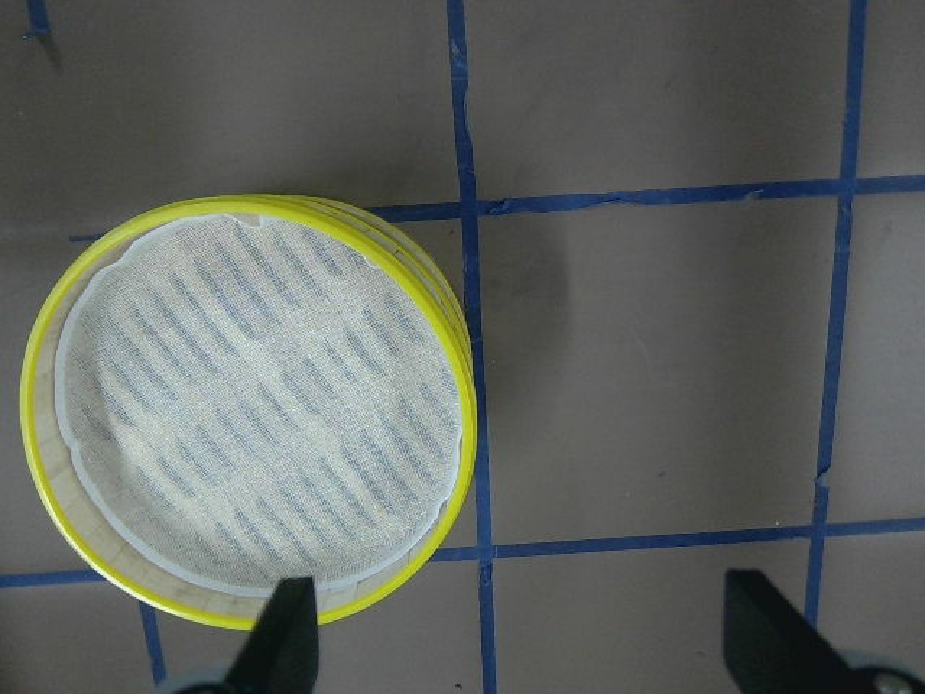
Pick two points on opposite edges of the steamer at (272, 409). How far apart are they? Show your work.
Real size ≈ 23.0 cm
Edges: (22, 429), (474, 393)
Apparent size = √((474 - 22)² + (429 - 393)²) = 453 px
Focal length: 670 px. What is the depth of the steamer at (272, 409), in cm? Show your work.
Distance from the camera = focal length · real size / apparent size = 670 · 23.0 / 453 = 34.0 cm
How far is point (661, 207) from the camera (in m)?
0.42
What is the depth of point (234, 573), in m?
0.37
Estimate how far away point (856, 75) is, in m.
0.40
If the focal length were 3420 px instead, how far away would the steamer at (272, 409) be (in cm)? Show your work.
Distance from the camera = focal length · real size / apparent size = 3420 · 23.0 / 453 = 173.6 cm
